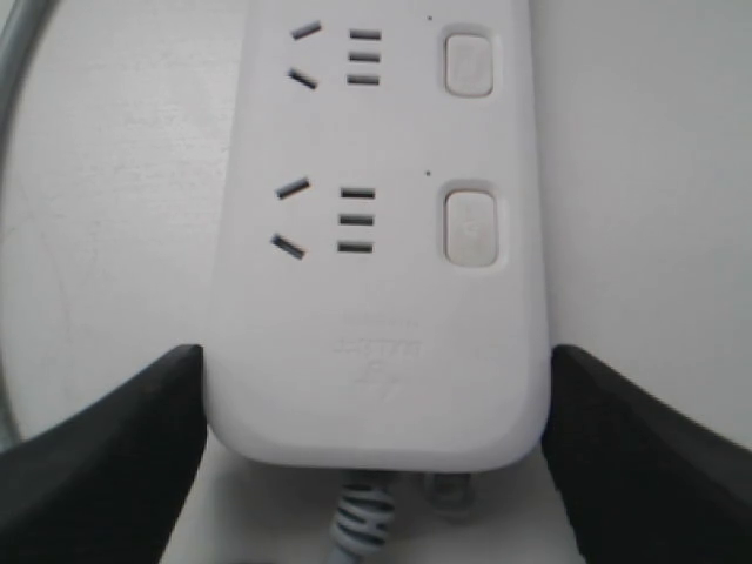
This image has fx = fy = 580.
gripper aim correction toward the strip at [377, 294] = left 0 inches, up 1 inch
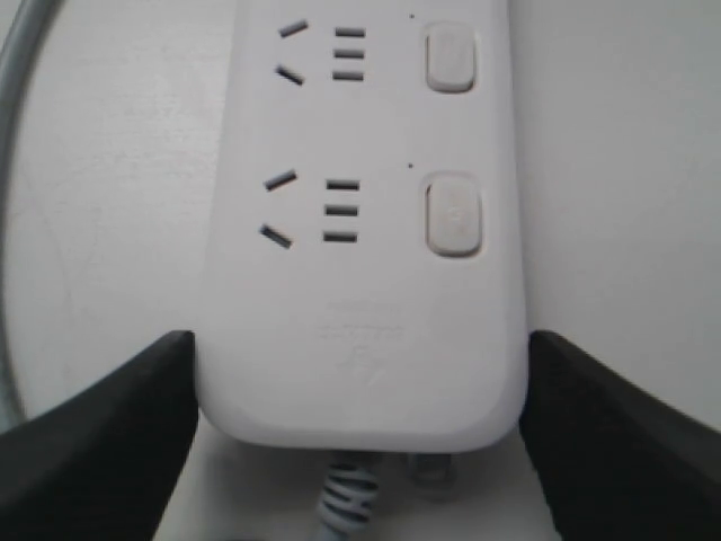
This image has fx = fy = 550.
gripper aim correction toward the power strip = left 0 inches, up 1 inch
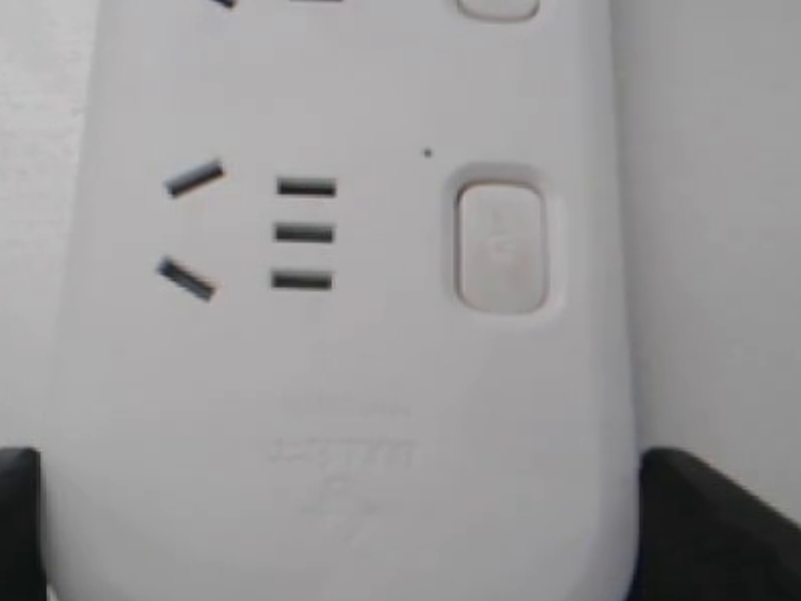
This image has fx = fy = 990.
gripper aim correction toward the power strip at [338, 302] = left 0 inches, up 1 inch
